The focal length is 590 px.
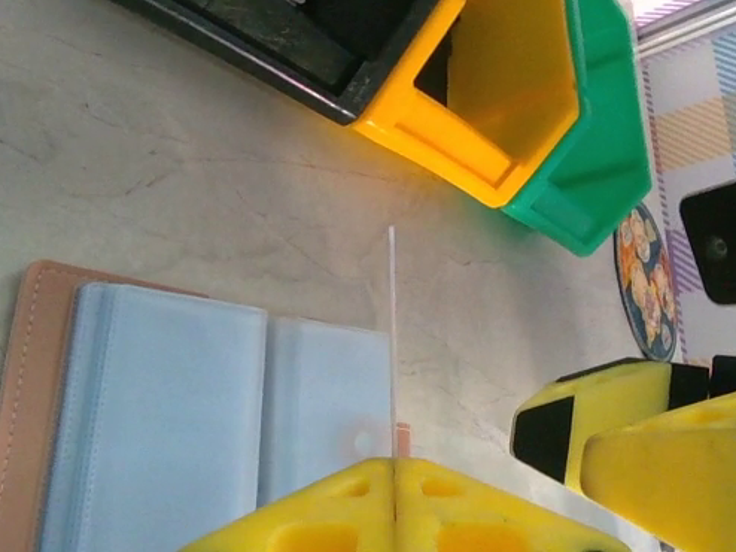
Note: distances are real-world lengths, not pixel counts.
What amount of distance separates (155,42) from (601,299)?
1.352 feet

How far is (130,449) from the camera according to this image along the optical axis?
17.1 cm

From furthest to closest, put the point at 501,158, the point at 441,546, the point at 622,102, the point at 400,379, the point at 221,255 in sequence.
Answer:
the point at 622,102
the point at 501,158
the point at 400,379
the point at 221,255
the point at 441,546

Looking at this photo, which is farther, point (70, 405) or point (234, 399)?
point (234, 399)

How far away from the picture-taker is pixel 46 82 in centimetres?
18.4

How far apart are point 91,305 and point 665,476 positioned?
0.16m

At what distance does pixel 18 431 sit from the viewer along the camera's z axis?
158mm

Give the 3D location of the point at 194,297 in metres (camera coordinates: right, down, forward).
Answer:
(-0.058, 0.007, 0.198)

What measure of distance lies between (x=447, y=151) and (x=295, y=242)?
9.1cm

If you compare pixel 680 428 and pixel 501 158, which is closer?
pixel 680 428

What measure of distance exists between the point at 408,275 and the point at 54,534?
0.19 metres

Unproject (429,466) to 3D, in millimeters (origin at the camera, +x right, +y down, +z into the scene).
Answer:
(9, 28, 87)

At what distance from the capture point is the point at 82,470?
0.531 feet

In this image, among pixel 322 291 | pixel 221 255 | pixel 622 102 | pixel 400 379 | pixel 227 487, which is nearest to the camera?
pixel 227 487

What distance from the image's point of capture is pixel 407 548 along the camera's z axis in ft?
0.21

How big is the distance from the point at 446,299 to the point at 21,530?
0.730 feet

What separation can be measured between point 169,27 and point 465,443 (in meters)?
0.24

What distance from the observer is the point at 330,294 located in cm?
25.9

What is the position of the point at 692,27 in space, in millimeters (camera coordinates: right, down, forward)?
(455, -349, 794)

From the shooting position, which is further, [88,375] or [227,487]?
[227,487]

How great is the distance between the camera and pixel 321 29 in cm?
21.9

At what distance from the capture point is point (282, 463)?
21.0 centimetres

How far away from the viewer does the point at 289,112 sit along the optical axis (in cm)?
26.0
